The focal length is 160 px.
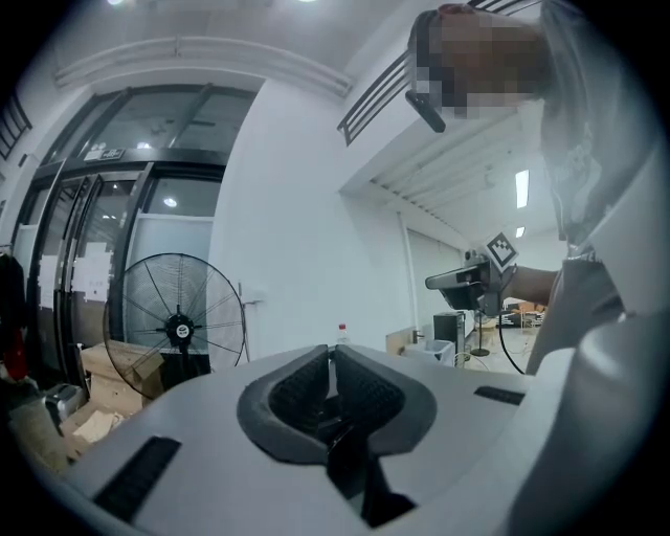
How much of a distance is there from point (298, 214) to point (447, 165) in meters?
1.82

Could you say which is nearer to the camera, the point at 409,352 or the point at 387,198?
the point at 409,352

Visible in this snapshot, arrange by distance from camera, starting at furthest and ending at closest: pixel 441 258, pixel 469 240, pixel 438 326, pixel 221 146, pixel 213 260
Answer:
pixel 469 240 > pixel 441 258 > pixel 438 326 > pixel 221 146 > pixel 213 260

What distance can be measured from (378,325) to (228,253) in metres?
1.57

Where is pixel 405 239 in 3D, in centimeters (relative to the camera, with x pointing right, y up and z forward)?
(105.0, 43.0, 215.2)

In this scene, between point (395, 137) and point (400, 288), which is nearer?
point (395, 137)

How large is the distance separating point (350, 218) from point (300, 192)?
59.1cm

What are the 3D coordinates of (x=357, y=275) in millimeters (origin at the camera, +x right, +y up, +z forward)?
(249, -72, 1598)

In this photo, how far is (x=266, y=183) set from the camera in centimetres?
124.8

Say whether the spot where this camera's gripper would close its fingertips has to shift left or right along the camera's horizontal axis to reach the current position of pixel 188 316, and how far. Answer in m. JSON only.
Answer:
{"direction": "left", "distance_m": 0.797}

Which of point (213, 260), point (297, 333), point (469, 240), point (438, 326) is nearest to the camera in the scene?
point (213, 260)

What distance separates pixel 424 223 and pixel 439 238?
817 millimetres

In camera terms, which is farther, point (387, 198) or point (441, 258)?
point (441, 258)

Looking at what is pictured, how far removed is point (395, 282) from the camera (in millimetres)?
1905

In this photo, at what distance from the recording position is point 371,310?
162.3cm

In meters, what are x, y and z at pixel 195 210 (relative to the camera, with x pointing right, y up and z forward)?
(-1.340, 0.564, 1.199)

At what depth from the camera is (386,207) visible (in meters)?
2.09

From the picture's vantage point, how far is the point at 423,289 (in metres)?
2.47

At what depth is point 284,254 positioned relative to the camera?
4.088 feet

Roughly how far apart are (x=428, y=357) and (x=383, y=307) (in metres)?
0.75

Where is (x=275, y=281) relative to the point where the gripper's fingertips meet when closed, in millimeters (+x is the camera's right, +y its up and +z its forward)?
(-450, -42, 1069)

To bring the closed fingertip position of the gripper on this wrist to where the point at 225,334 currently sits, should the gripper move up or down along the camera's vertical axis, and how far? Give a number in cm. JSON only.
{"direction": "down", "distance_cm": 37.9}

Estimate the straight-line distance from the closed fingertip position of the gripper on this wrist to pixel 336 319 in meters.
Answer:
1.35

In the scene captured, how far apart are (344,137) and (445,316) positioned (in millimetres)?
2983

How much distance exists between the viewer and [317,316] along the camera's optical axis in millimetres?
1309

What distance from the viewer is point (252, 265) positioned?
1105mm

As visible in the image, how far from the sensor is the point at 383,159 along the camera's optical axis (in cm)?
122.2
